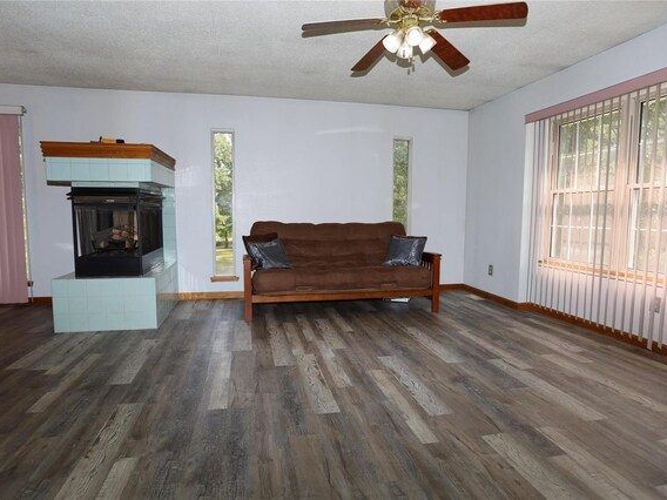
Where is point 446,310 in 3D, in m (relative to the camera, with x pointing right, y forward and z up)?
(1.29, 4.60, -0.69)

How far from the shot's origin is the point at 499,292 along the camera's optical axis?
5.03m

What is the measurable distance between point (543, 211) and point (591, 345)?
5.17ft

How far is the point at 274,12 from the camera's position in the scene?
288 cm

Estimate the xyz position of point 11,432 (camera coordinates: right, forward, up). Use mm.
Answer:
(-1592, 1995, -902)

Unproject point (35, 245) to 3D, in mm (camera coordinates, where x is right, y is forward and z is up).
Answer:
(-3524, 4781, 49)

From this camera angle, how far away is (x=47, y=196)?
188 inches

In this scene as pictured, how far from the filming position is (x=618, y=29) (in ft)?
10.3

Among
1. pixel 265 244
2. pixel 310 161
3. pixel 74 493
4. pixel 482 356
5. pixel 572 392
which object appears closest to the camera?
pixel 74 493

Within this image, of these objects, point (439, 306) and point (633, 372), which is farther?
point (439, 306)

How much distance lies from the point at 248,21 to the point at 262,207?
8.29ft

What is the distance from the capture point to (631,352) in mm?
3180

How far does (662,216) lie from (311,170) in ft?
12.1

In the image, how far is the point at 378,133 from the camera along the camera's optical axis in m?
5.52

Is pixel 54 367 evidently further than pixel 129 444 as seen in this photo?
Yes

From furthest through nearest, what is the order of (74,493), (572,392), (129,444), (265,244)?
(265,244)
(572,392)
(129,444)
(74,493)

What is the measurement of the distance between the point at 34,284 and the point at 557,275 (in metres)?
5.91

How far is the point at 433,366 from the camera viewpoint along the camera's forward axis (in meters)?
2.89

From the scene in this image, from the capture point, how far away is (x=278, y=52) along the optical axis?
11.8ft

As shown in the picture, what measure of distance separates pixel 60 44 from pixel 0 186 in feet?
7.00

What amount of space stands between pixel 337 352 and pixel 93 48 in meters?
3.35

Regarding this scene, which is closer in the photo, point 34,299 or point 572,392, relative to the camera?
point 572,392

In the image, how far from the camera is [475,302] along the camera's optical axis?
503cm
